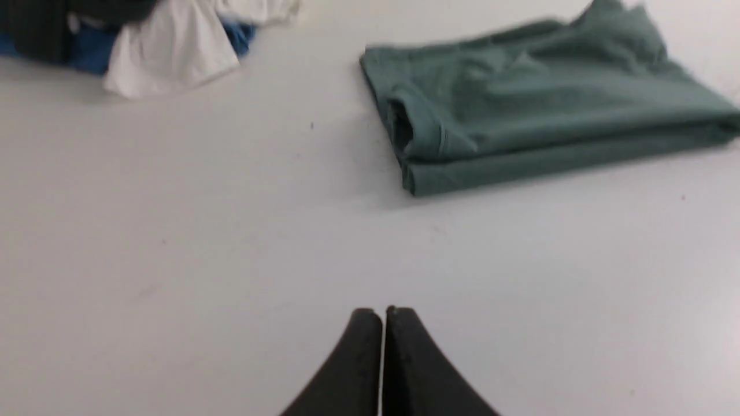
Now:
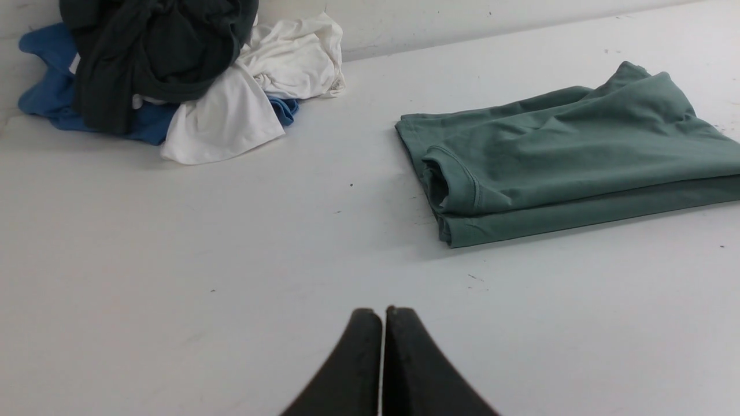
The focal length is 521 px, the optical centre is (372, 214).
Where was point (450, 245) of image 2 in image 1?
[413, 194]
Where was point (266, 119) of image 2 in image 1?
[218, 48]
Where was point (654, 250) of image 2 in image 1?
[617, 199]
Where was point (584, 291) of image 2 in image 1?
[545, 242]
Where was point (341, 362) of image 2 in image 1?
on the gripper
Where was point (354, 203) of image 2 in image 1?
[314, 145]
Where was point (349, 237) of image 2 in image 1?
[309, 182]
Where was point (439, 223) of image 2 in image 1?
[403, 170]
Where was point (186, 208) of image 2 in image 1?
[133, 148]
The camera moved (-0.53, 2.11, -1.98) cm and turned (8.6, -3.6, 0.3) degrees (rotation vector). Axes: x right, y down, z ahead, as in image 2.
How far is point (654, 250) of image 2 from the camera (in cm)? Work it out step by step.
In image 1: (617, 199)
Lens distortion: small
Corrected for the turn = (617, 199) rotated by (-8.6, 3.6, -0.3) degrees = (660, 277)
Disparity in y = 277 - 250 = 27 px
Pixels from centre = 277 - 214 = 63 px
Depth = (focal length * move down - pixels from centre * move ahead) / disparity = (521 * 2.11 - 63 * (-1.98)) / 27 = (1099.31 - (-124.74)) / 27 = 1224.05 / 27 = 45.3 cm
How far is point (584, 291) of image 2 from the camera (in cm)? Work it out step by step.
In image 1: (545, 242)
Lens distortion: small
Corrected for the turn = (545, 242) rotated by (-8.6, 3.6, -0.3) degrees = (586, 322)
Disparity in y = 322 - 291 = 31 px
Pixels from centre = 322 - 214 = 108 px
Depth = (focal length * move down - pixels from centre * move ahead) / disparity = (521 * 2.11 - 108 * (-1.98)) / 31 = (1099.31 - (-213.84)) / 31 = 1313.15 / 31 = 42.4 cm
